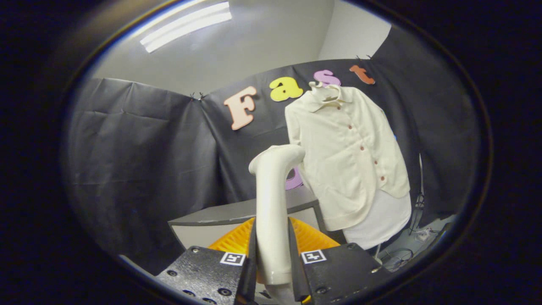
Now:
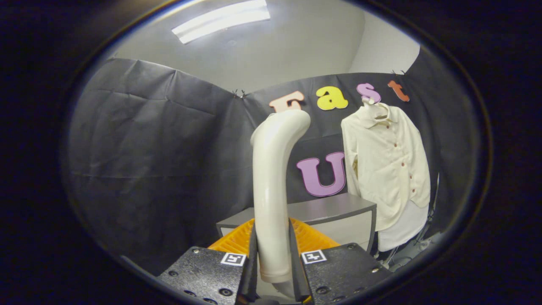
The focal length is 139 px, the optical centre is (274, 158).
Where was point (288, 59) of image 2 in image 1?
[251, 57]
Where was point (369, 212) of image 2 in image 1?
[310, 210]
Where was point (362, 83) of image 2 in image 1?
[319, 70]
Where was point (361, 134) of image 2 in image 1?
[305, 119]
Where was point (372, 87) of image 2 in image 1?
[331, 73]
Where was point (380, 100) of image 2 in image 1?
[341, 85]
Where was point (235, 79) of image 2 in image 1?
[200, 81]
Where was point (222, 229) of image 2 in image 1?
[174, 227]
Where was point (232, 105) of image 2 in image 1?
[188, 108]
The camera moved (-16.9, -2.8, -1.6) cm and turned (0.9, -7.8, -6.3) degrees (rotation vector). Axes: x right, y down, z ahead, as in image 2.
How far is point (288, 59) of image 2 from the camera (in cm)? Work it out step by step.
In image 1: (251, 57)
Lens distortion: too large to triangulate
Depth ≈ 177.9 cm
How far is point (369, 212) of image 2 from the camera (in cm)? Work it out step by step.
In image 1: (310, 210)
Lens distortion: too large to triangulate
Depth ≈ 30.5 cm
